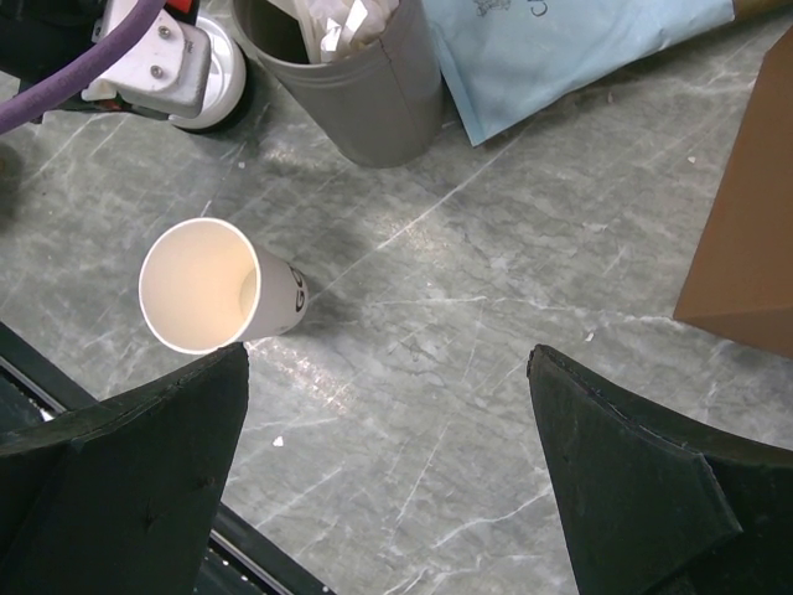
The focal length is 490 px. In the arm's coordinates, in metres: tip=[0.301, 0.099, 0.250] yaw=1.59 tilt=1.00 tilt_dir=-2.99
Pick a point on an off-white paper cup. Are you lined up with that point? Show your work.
Off-white paper cup: at (213, 290)
Spot straight below the gripper: (464, 351)
Error right in the image: about -0.188 m
Error up in the image: about 0.045 m
Image right, in the arm's axes = (cos(yaw), sin(yaw)) = (cos(1.59), sin(1.59)) = (-0.019, 1.000)
Image up, in the arm's axes = (-sin(yaw), cos(yaw)) = (-1.000, -0.019)
Move = error right * image right + error up * image up = -0.188 * (-0.019, 1.000) + 0.045 * (-1.000, -0.019) = (-0.041, -0.189) m
Target = tip + move = (0.301, 0.099) + (-0.041, -0.189) = (0.260, -0.090) m
Distance to move = sqrt((-0.041)^2 + (-0.189)^2) = 0.193 m
Lined up (within 0.02 m)? 0.193 >= 0.02, so no
